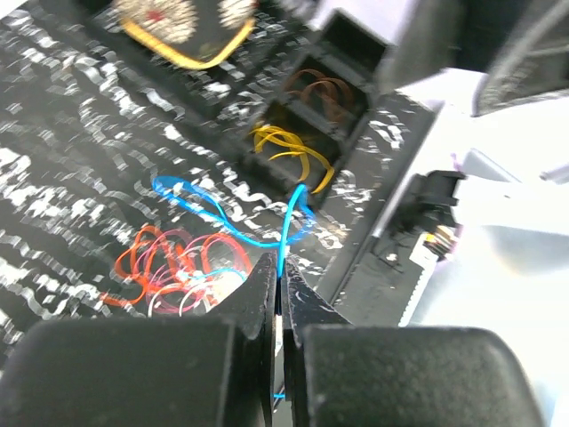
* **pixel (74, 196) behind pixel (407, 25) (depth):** 13 inches
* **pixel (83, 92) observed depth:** 23 inches
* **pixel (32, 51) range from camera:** 23 inches
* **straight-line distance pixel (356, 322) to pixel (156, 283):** 20 inches
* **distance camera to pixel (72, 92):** 23 inches
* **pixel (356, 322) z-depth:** 3 inches
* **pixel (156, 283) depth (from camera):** 21 inches
